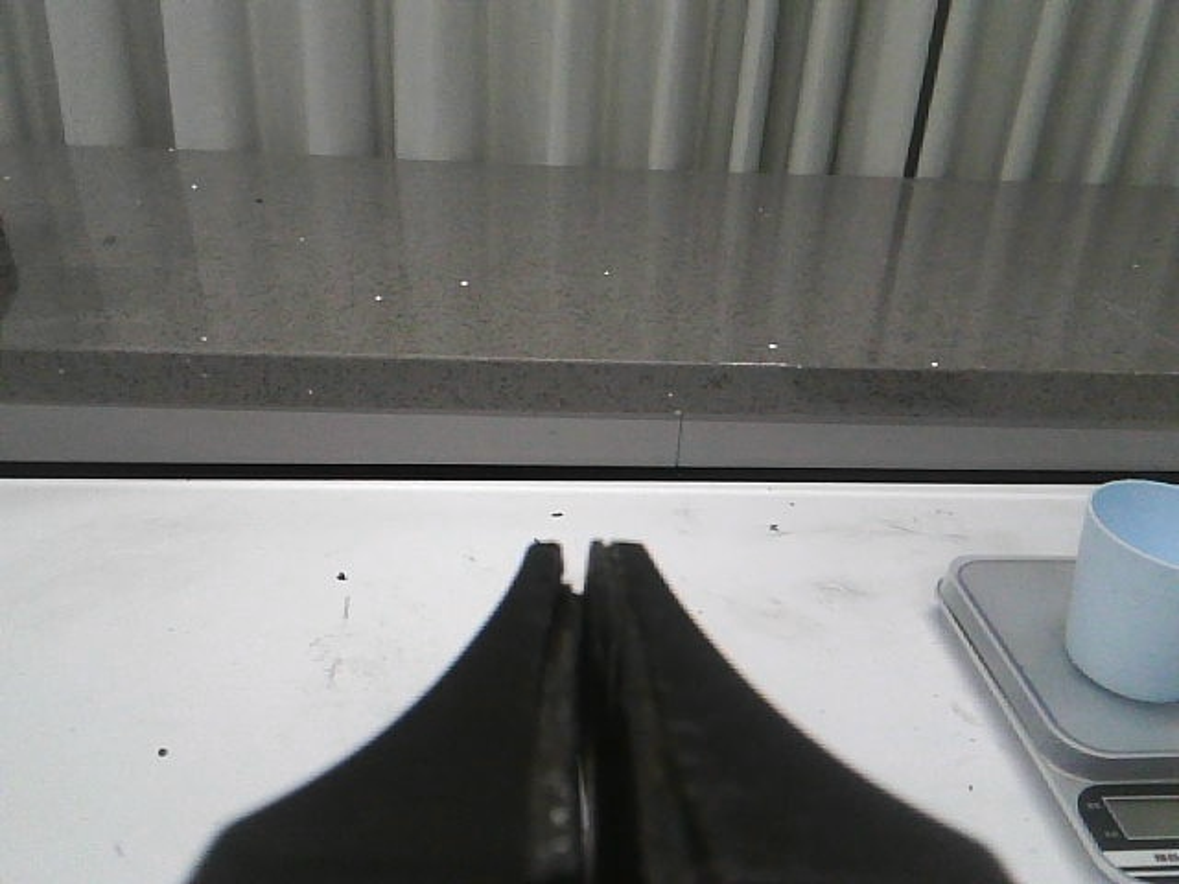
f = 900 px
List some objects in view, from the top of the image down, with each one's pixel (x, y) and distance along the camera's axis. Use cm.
1. light blue cup: [1122, 621], 40.9 cm
2. silver digital scale: [1109, 761], 39.6 cm

